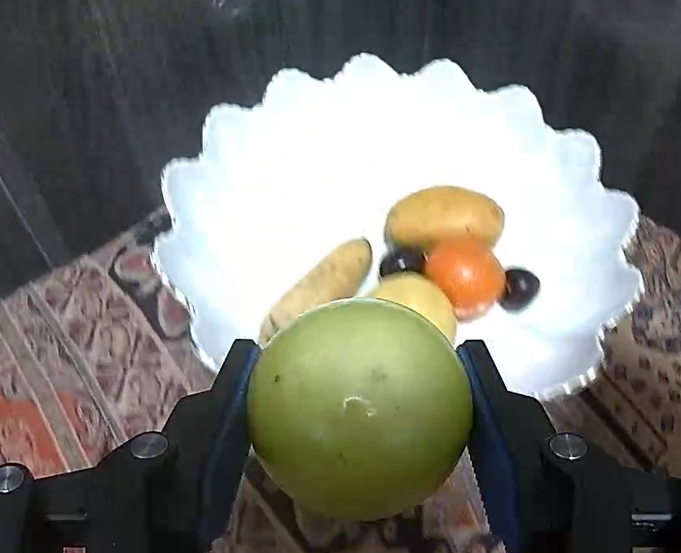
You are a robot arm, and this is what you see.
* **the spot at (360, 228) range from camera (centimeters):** 33.3
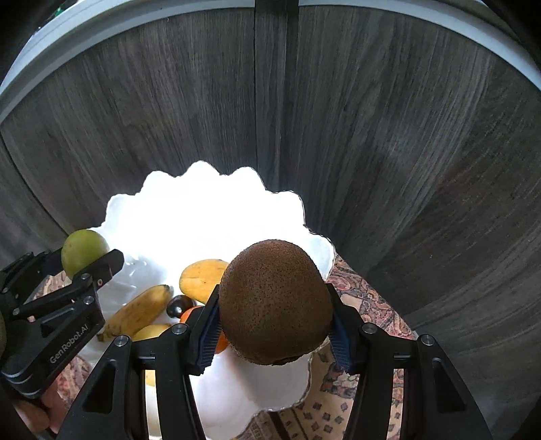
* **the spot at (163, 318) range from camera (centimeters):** 18.9
